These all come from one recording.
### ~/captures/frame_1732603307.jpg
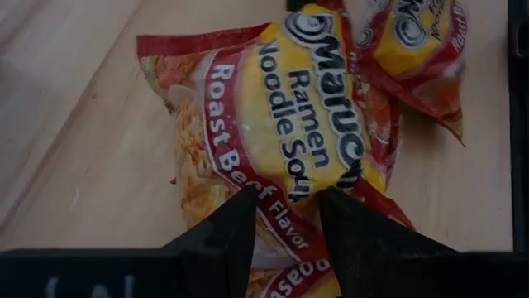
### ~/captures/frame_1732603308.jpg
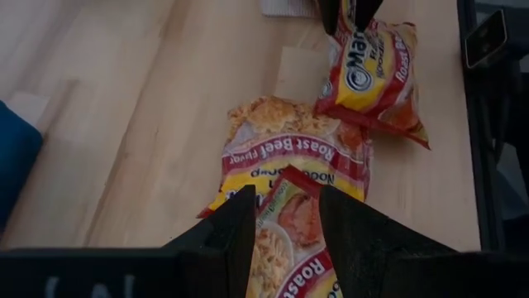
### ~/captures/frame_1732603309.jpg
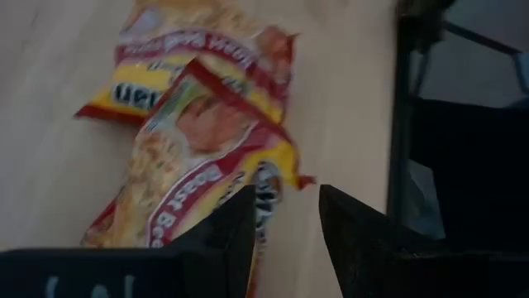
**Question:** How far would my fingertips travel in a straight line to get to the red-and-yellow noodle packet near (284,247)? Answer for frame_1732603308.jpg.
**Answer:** 3.5 inches

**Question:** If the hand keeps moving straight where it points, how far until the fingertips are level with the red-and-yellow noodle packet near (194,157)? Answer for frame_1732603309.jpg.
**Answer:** 1.9 inches

